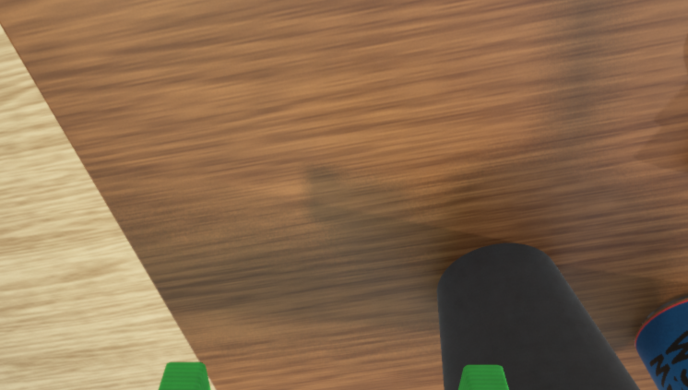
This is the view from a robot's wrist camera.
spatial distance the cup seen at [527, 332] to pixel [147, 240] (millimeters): 153
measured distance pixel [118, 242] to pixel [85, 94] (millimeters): 1374
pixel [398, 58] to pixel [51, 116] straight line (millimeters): 1236
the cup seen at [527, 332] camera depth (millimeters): 183
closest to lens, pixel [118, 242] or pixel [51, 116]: pixel [51, 116]
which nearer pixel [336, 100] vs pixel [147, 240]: pixel [336, 100]
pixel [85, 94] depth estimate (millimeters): 178
